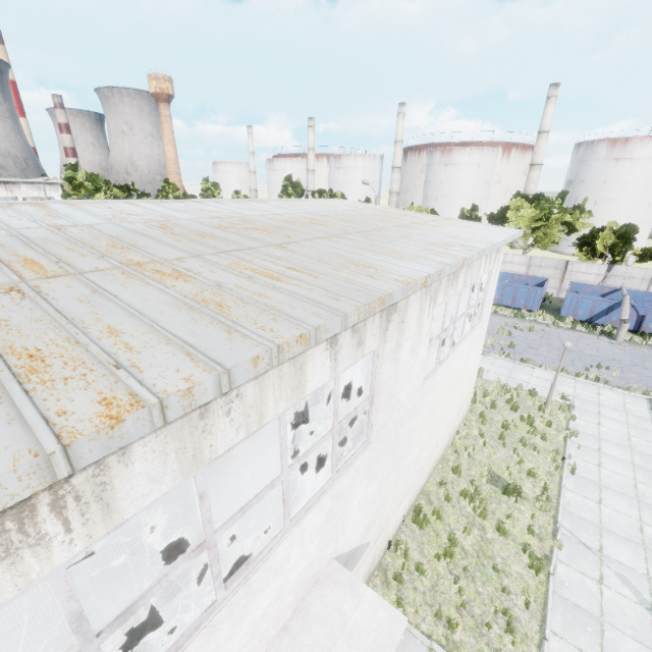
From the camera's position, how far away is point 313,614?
5234 millimetres

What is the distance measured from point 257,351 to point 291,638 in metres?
5.10

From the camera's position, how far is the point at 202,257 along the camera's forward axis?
15.9ft

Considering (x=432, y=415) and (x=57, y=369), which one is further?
(x=432, y=415)

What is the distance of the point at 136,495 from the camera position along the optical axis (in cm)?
250

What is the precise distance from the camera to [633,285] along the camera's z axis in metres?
28.6

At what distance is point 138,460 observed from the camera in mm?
2439

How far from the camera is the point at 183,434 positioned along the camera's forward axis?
2.71m

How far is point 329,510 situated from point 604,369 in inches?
826

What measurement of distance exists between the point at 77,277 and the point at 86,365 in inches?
77.9

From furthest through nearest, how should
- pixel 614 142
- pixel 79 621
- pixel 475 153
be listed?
pixel 475 153, pixel 614 142, pixel 79 621

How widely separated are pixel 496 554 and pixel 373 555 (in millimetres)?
3762

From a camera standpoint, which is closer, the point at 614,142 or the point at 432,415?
the point at 432,415

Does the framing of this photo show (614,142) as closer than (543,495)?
No

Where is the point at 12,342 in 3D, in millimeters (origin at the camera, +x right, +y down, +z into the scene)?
(-2312, 124, 2406)

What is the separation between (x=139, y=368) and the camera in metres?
2.28

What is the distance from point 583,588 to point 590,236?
33.4 meters

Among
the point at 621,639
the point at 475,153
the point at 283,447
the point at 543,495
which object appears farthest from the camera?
the point at 475,153

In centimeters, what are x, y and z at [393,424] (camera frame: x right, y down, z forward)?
(144, 210, 695)

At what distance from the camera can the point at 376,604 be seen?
538cm

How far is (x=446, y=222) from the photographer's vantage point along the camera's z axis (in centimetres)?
1186

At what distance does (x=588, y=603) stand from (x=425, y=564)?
390cm

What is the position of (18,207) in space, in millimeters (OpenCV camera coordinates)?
(-6374, -2463, 6766)
